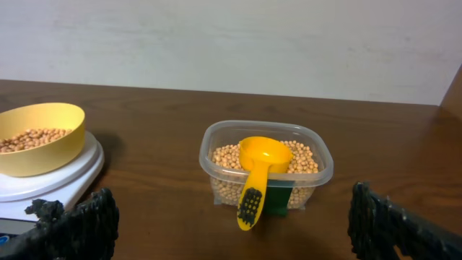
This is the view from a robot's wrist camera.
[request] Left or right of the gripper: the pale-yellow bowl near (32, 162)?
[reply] left
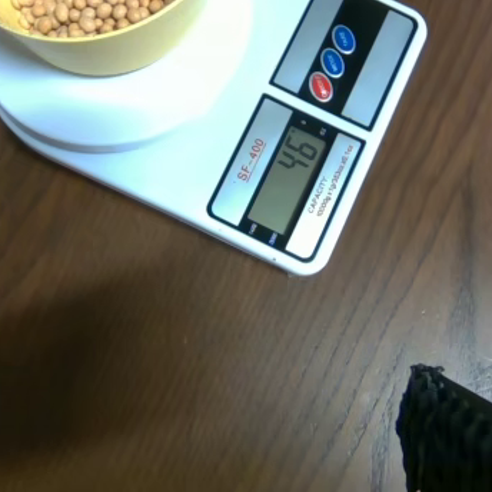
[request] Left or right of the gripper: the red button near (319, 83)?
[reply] right
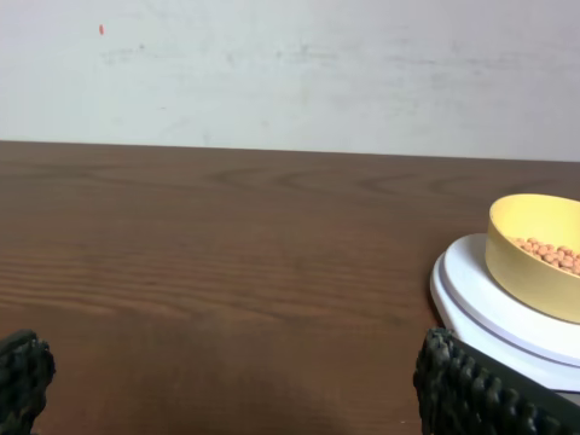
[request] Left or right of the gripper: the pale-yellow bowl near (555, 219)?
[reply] right
